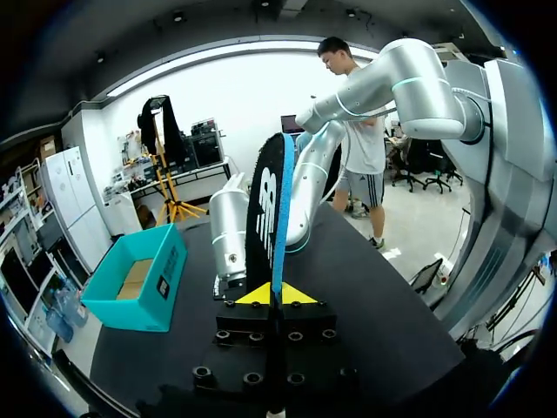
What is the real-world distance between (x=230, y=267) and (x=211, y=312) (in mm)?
213

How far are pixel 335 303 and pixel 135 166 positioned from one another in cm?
345.8

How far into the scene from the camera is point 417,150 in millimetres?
2227

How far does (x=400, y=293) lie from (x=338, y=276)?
187 millimetres

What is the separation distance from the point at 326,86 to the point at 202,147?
232.2 centimetres

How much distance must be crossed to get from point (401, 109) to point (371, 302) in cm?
42.7

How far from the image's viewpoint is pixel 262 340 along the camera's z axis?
6.4 centimetres

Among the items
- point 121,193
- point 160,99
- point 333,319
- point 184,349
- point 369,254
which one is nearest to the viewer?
point 333,319

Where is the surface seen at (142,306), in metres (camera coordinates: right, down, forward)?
(-0.308, 0.214, 0.295)

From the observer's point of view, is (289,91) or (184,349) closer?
(184,349)

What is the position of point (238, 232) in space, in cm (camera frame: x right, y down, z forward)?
(-7.3, 3.7, 34.3)

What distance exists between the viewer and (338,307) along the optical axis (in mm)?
386

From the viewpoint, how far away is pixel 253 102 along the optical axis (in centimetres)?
250.7

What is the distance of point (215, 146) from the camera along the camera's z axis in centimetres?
240.5

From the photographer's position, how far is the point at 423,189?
2501 millimetres

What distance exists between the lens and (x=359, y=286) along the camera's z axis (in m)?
0.427

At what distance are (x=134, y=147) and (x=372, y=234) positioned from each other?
3.836 m

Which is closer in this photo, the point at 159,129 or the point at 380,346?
the point at 380,346

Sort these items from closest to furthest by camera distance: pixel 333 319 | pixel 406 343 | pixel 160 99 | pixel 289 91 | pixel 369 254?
1. pixel 333 319
2. pixel 406 343
3. pixel 369 254
4. pixel 160 99
5. pixel 289 91

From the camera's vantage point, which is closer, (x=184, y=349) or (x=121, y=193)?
(x=184, y=349)

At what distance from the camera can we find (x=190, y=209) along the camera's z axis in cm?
247.3

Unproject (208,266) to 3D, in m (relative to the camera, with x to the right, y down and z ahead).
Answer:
(-0.238, 0.182, 0.588)

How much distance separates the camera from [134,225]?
228.4 centimetres
